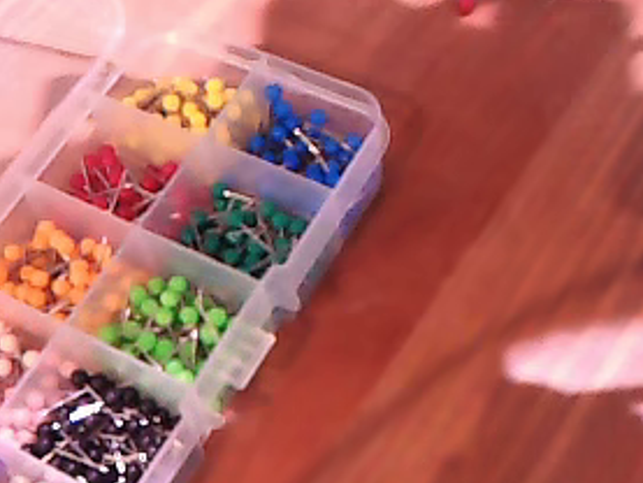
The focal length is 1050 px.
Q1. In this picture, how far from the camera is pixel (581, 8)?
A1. 257 millimetres

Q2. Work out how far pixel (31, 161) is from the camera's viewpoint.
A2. 229 millimetres

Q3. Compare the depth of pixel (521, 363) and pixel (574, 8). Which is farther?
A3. Pixel (574, 8)

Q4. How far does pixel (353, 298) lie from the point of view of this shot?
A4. 217 millimetres

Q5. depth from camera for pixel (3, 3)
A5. 271 millimetres

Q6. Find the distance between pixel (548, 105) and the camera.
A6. 242 millimetres

